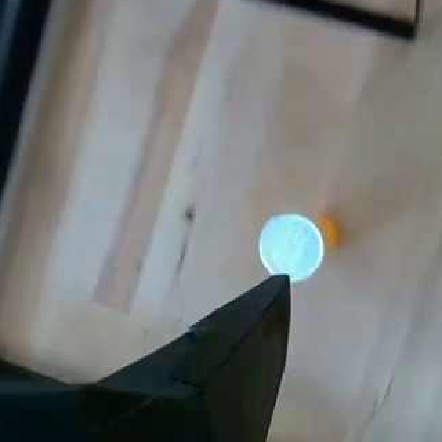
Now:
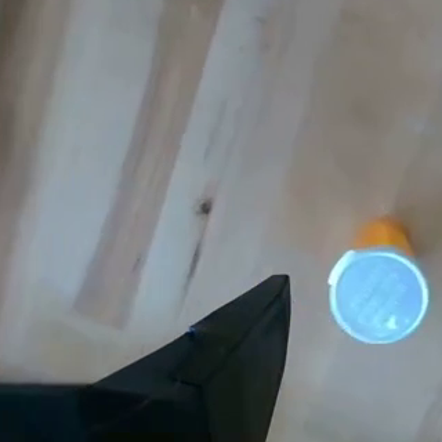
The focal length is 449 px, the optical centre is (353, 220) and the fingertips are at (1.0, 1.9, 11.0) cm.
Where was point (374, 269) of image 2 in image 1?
[288, 228]
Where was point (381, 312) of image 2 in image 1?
[294, 260]
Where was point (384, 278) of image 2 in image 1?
[294, 234]
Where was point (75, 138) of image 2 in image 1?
[96, 169]
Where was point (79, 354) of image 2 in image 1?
[96, 334]
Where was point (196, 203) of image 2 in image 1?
[183, 212]
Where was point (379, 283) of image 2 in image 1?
[290, 237]
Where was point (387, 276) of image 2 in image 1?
[296, 233]
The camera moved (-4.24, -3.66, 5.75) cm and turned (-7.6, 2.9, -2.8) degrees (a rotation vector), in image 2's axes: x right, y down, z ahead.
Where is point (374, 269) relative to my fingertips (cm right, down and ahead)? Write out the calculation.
In image 1: (288, 228)
Lens distortion: small
With the camera's turn undone = (288, 228) rotated by (7.6, -2.9, 2.8) degrees = (265, 164)
Parallax in x = 265 - 374 = -109 px
Pixels from centre = 265 - 353 = -88 px
Depth = (focal length × move right - pixels from centre × move ahead) / parallax = (449 × (-4.24) - (-88) × 5.75) / (-109) = (-1903.76 - (-506)) / (-109) = -1397.76 / (-109) = 12.8 cm
Right of the camera = (x - centre x) × depth / focal length = (374 - 353) × 12.8 / 449 = 0.6 cm
Down from the camera = (y - centre y) × depth / focal length = (269 - 220) × 12.8 / 449 = 1.4 cm
From the fingertips = (right, down, depth) - fingertips = (0.6, 1.4, 12.8) - (1.0, 1.9, 11.0) = (-0.4, -0.5, 1.8) cm
Between the fingers? no
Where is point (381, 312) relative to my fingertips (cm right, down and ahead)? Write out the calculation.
In image 1: (294, 260)
Lens distortion: small
With the camera's turn undone = (294, 260) rotated by (7.6, -2.9, 2.8) degrees = (270, 197)
Parallax in y = 197 - 312 = -115 px
Pixels from centre = 197 - 220 = -23 px
Depth = (focal length × move down - pixels from centre × move ahead) / parallax = (449 × (-3.66) - (-23) × 5.75) / (-115) = (-1643.34 - (-132.25)) / (-115) = -1511.09 / (-115) = 13.1 cm
Right of the camera = (x - centre x) × depth / focal length = (381 - 353) × 13.1 / 449 = 0.8 cm
Down from the camera = (y - centre y) × depth / focal length = (312 - 220) × 13.1 / 449 = 2.7 cm
From the fingertips = (right, down, depth) - fingertips = (0.8, 2.7, 13.1) - (1.0, 1.9, 11.0) = (-0.2, 0.8, 2.1) cm
Between the fingers? no
